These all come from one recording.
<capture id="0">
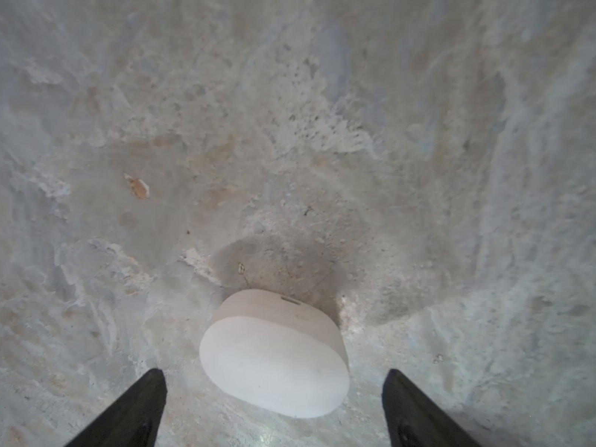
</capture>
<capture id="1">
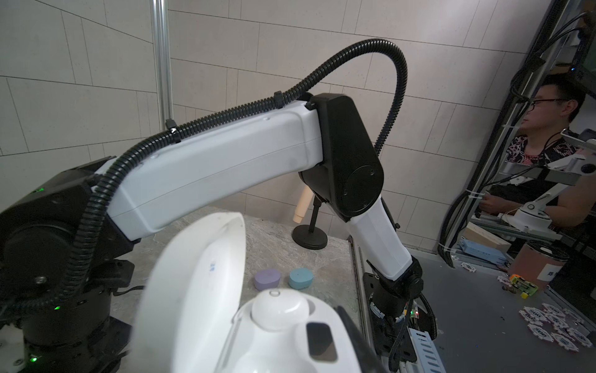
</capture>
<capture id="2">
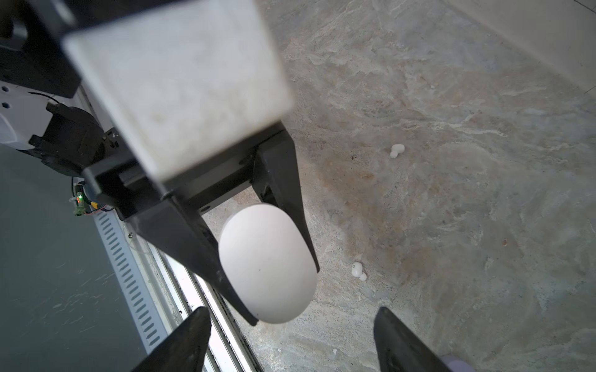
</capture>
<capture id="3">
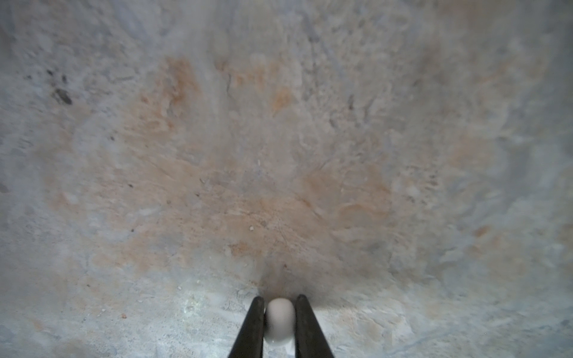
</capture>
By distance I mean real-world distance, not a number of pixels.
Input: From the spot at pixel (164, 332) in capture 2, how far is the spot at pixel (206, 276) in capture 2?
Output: 13.0in
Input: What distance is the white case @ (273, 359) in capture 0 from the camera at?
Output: 3.5in
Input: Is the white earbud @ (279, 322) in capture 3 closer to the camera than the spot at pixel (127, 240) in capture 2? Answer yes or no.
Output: Yes
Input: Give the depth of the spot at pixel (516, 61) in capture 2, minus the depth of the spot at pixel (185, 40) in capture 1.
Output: -10.0in
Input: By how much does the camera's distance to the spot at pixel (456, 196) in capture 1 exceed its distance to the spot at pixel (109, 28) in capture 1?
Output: 5.0in
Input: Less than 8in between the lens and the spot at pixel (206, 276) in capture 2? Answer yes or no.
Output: Yes
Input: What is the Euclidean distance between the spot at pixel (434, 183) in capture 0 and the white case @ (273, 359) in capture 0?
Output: 3.3in
